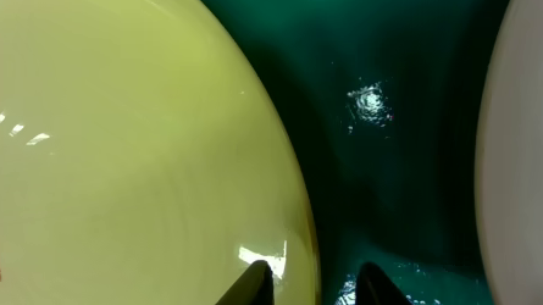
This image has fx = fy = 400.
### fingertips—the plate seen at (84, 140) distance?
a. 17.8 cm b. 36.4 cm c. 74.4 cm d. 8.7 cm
d.

